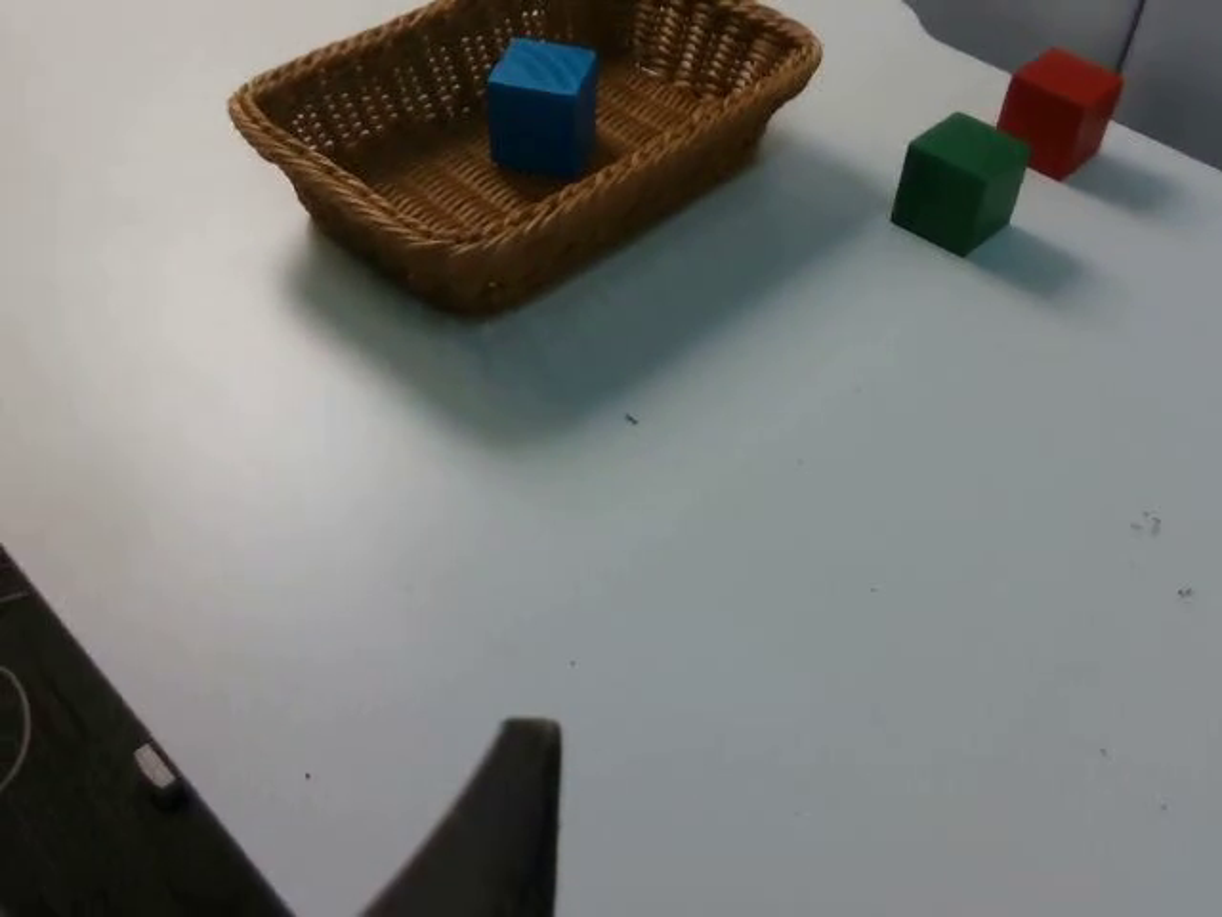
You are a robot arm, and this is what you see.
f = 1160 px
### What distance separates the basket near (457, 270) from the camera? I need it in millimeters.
542 mm

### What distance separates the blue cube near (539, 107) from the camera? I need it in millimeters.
636 mm

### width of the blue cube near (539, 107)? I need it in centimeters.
6.0 cm

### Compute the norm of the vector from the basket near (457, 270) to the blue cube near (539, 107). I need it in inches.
5.7 in

